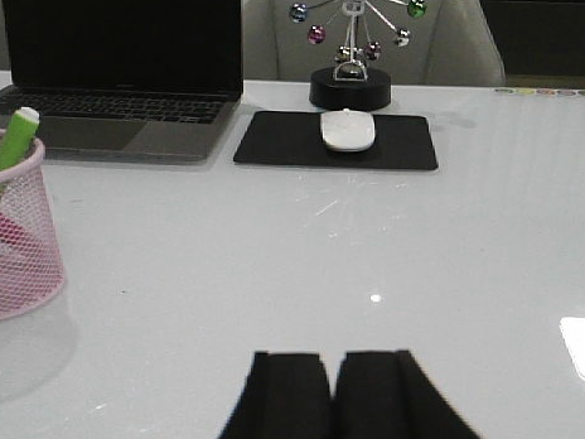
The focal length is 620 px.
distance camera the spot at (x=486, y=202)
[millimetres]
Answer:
Roughly 551 millimetres.
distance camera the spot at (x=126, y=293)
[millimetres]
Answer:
Roughly 434 millimetres.
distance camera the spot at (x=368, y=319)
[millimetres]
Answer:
Roughly 403 millimetres.
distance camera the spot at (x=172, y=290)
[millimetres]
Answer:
Roughly 435 millimetres.
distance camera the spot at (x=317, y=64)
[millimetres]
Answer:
Roughly 1035 millimetres.
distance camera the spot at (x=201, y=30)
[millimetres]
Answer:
Roughly 782 millimetres.
